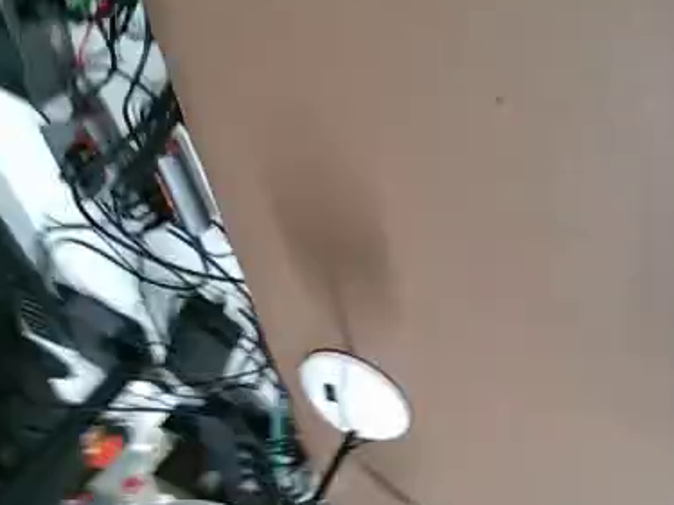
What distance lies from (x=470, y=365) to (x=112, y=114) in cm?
41.7

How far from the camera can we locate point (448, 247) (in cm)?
56.6

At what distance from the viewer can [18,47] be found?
0.612 m

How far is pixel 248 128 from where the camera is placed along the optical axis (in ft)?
1.965

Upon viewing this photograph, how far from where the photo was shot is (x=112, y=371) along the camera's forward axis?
3.300 ft

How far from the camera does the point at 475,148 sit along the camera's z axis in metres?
0.490

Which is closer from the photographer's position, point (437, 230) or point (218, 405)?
point (437, 230)

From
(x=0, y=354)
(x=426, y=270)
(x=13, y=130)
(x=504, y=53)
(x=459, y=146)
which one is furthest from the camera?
(x=0, y=354)

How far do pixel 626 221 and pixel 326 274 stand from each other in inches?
11.70

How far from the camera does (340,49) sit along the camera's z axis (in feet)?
1.631

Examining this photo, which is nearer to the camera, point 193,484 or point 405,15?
point 405,15

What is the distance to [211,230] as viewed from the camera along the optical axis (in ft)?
2.385

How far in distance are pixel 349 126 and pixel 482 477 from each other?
1.480 ft

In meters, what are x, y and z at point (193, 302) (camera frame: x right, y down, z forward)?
(-0.172, 0.061, 0.841)

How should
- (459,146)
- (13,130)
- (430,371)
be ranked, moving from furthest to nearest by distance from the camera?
(13,130)
(430,371)
(459,146)

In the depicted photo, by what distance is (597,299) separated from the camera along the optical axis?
0.518 m

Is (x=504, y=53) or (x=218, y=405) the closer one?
(x=504, y=53)

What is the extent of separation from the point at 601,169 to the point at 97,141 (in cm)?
48.0

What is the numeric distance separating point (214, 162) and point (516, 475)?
45.4 centimetres

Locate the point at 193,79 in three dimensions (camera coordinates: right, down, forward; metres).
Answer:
(-0.119, -0.142, 0.595)

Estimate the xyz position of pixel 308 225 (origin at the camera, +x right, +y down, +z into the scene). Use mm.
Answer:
(-26, -24, 643)

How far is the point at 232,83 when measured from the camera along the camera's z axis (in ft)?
1.883

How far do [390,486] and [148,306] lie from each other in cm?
40.2
